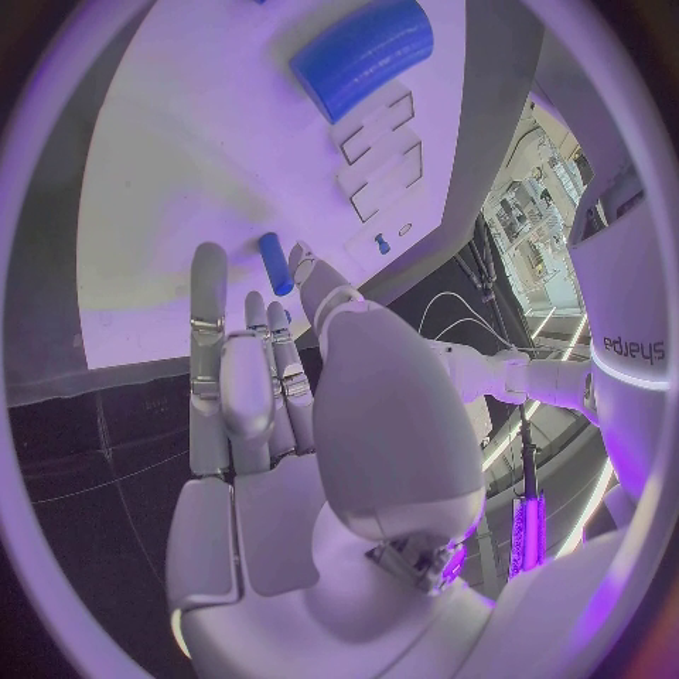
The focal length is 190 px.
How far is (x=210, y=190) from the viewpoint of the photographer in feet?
0.28

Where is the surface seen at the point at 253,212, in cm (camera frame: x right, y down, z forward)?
(-5.7, -7.2, 11.8)

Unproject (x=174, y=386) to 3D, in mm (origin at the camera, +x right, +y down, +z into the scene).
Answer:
(-589, 143, 554)

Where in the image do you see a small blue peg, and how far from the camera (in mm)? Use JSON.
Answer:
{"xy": [276, 263], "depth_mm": 126}

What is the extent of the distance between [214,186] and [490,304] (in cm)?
86.0

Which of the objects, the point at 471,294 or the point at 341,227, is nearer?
the point at 341,227

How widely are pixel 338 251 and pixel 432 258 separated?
0.39 metres

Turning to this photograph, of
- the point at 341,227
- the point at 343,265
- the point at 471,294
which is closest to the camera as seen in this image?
the point at 341,227

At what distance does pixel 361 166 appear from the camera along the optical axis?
113 millimetres

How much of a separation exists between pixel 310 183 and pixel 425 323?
0.73 m

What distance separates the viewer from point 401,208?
197 millimetres

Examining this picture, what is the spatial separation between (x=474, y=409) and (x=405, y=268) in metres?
1.04

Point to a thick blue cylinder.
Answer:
(361, 54)

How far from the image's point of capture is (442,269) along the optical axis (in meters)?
0.68

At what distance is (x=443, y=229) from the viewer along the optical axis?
336 millimetres

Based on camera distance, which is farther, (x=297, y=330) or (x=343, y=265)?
(x=297, y=330)

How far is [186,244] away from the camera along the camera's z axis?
102 millimetres

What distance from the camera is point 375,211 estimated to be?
0.16 metres

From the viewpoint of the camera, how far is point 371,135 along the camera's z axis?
0.09 metres
